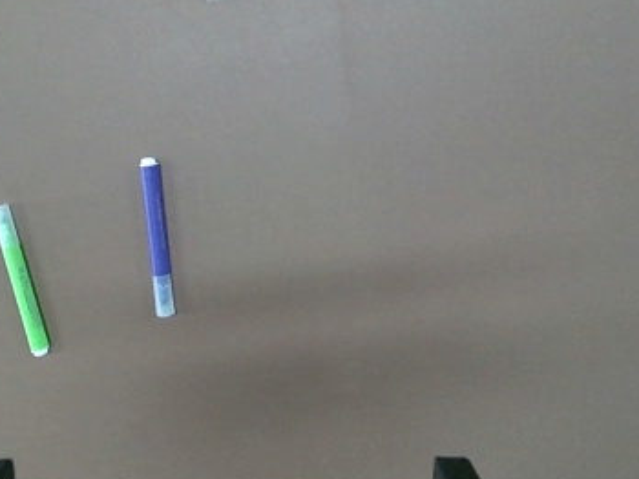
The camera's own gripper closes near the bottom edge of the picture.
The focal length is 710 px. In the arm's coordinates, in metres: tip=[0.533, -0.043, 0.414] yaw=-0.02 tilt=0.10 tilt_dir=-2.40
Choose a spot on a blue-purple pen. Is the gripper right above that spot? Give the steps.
Blue-purple pen: pixel (148, 167)
Going straight down, the gripper lands at: (295, 202)
Offset right in the picture ≈ -0.119 m
Offset up in the picture ≈ 0.032 m
Picture right, in the arm's axes = (cos(yaw), sin(yaw)) = (cos(-0.02), sin(-0.02)) = (1.000, -0.020)
Picture up, in the arm's axes = (-sin(yaw), cos(yaw)) = (0.020, 1.000)
Move = offset right × picture right + offset up × picture up = -0.119 × (1.000, -0.020) + 0.032 × (0.020, 1.000) = (-0.118, 0.034) m
Goal = tip + move = (0.533, -0.043) + (-0.118, 0.034) = (0.415, -0.009) m
Distance to move = √((-0.118)² + 0.034²) = 0.123 m
Lined up (within 0.02 m)? 0.123 ≥ 0.02, so no
